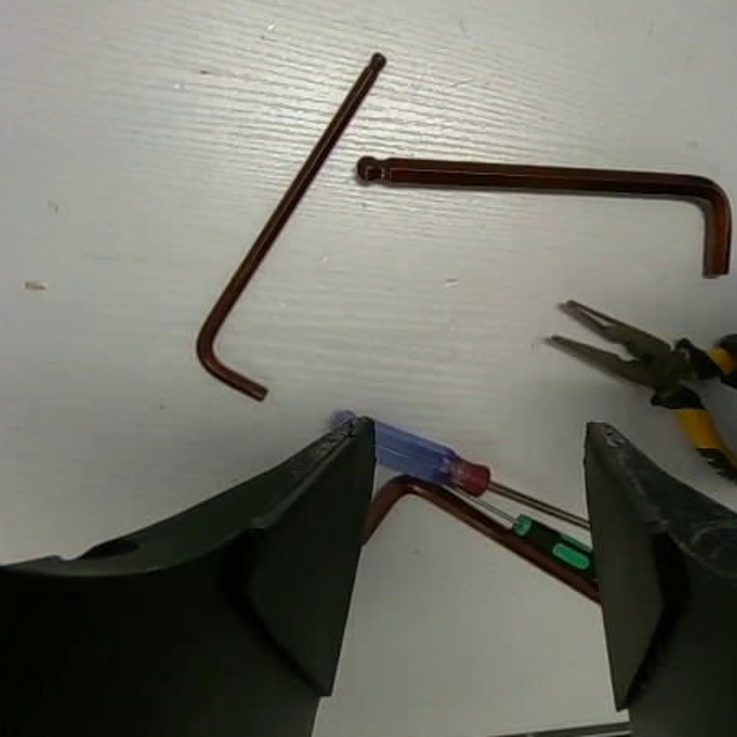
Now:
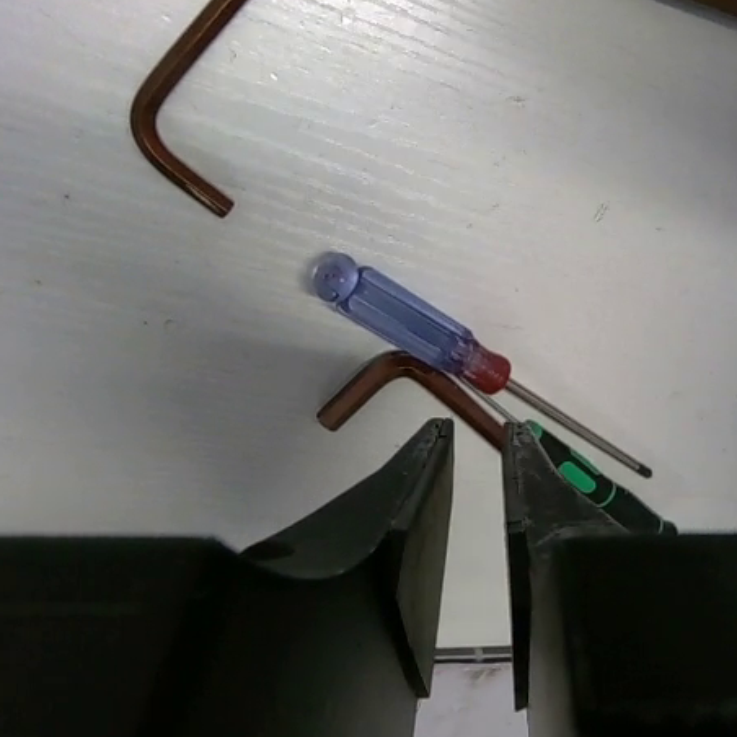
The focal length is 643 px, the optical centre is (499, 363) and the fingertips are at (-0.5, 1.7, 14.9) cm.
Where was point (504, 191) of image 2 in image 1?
[458, 344]
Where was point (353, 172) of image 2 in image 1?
[346, 353]
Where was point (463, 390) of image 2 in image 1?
[460, 498]
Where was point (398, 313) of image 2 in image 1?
[395, 446]
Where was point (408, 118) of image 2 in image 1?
[377, 309]
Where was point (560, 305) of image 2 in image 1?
[521, 418]
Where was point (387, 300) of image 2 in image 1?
[384, 438]
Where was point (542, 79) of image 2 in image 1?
[466, 263]
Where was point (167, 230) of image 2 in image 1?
[227, 417]
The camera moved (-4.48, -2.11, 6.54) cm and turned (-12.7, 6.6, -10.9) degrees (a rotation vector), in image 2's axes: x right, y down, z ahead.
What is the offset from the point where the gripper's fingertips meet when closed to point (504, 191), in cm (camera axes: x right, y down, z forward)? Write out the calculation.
In image 1: (458, 344)
Lens distortion: small
With the camera's turn undone = (458, 344) rotated by (12.7, -6.6, 10.9) degrees = (399, 182)
Parallax in x = 399 - 504 = -105 px
Pixels from centre = 399 - 499 = -100 px
Depth = (focal length * move right - pixels from centre * move ahead) / parallax = (643 * (-4.48) - (-100) * 6.54) / (-105) = (-2880.64 - (-654)) / (-105) = -2226.64 / (-105) = 21.2 cm
Right of the camera = (x - centre x) * depth / focal length = (504 - 499) * 21.2 / 643 = 0.2 cm
Down from the camera = (y - centre y) * depth / focal length = (191 - 363) * 21.2 / 643 = -5.7 cm
From the fingertips = (right, down, depth) - fingertips = (0.2, -5.7, 21.2) - (-0.5, 1.7, 14.9) = (0.7, -7.4, 6.3) cm
Between the fingers? no
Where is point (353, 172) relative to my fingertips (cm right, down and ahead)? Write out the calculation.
In image 1: (346, 353)
Lens distortion: small
With the camera's turn undone = (346, 353) rotated by (12.7, -6.6, 10.9) degrees = (278, 167)
Parallax in x = 278 - 353 = -75 px
Pixels from centre = 278 - 499 = -221 px
Depth = (focal length * move right - pixels from centre * move ahead) / parallax = (643 * (-4.48) - (-221) * 6.54) / (-75) = (-2880.64 - (-1445.34)) / (-75) = -1435.3 / (-75) = 19.1 cm
Right of the camera = (x - centre x) * depth / focal length = (353 - 499) * 19.1 / 643 = -4.3 cm
Down from the camera = (y - centre y) * depth / focal length = (172 - 363) * 19.1 / 643 = -5.7 cm
From the fingertips = (right, down, depth) - fingertips = (-4.3, -5.7, 19.1) - (-0.5, 1.7, 14.9) = (-3.8, -7.4, 4.2) cm
Between the fingers? no
